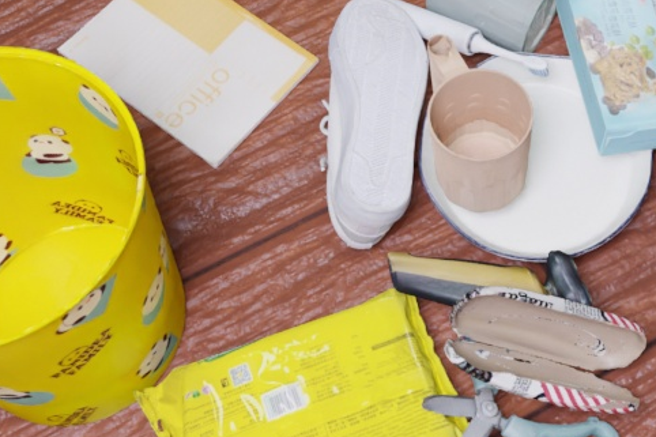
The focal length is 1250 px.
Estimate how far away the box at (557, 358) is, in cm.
96.6
